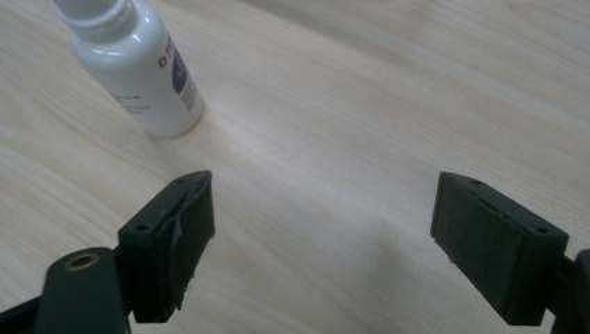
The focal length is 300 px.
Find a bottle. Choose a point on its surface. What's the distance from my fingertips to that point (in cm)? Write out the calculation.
Where the fingertips would meet: pixel (318, 184), depth ≈ 11.2 cm
Bottle: pixel (135, 66), depth ≈ 10.0 cm
Ahead = object depth - fingertip depth = 10.0 - 11.2 = -1.2 cm
Right of the fingertips ≈ -6.1 cm
Down from the fingertips ≈ -4.0 cm
Straight-line distance = sqrt(ahead^2 + right^2 + down^2) = sqrt((-1.2)^2 + (-6.1)^2 + (-4.0)^2) = 7.4 cm
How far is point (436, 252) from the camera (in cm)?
12.7
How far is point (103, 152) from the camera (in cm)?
13.7
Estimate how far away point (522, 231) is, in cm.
6.4
